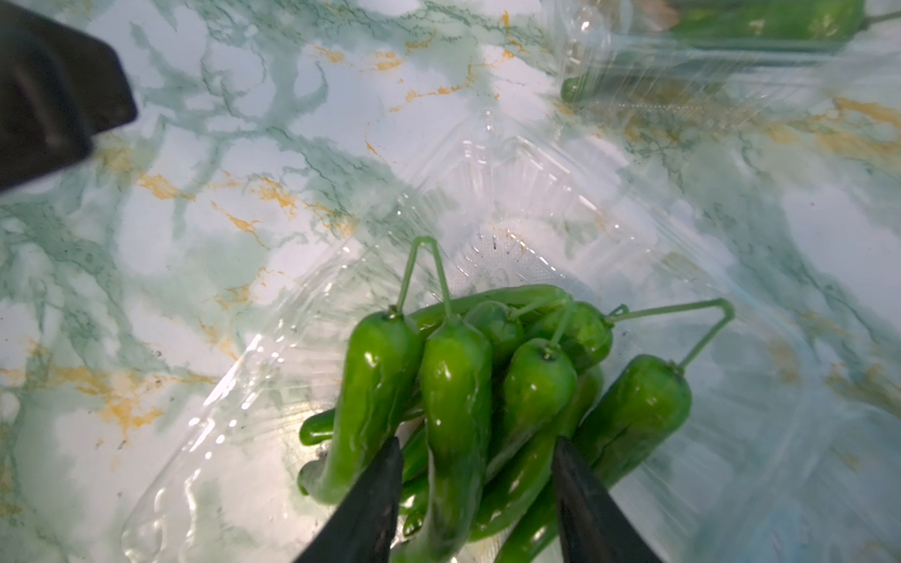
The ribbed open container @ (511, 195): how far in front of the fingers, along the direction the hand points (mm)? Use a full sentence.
For the fingertips to be even with the ribbed open container @ (511, 195), the arm must advance 101 mm.

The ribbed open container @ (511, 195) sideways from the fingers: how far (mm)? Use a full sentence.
Seen from the wrist camera, the ribbed open container @ (511, 195) is offset from the fingertips by 21 mm to the right.

